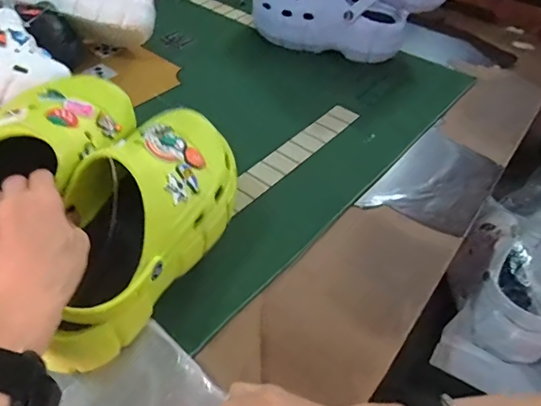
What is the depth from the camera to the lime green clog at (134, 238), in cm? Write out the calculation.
Edge pixels: (226, 140), (43, 358)
True size parallel to the image plane ≈ 24.1 cm
Size in pixels = √((226 − 43)² + (358 − 140)²) = 285 px
Focal length ≈ 460 px
Distance = focal length × true size / size in pixels = 460 × 24.1 / 285 = 38.9 cm
